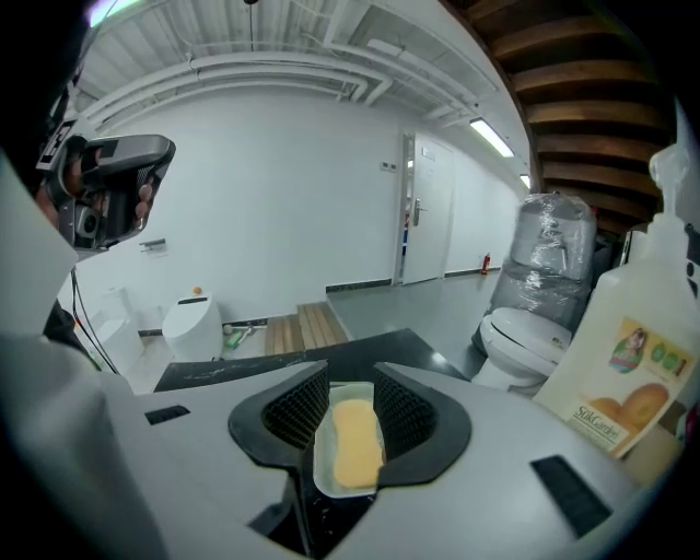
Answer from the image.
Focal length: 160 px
Input: What distance is there between the white soap dish seen at (x=349, y=393) and the spot at pixel (x=260, y=364) (feet)? Digits only.
Output: 0.5
Input: What distance is there between the spot at pixel (x=301, y=191) and the spot at pixel (x=380, y=303) (feet)? Digits only.
Output: 4.6
Input: What distance is there between the spot at pixel (x=291, y=327) and the spot at pixel (x=241, y=176) (feet)? Digits only.
Output: 5.1
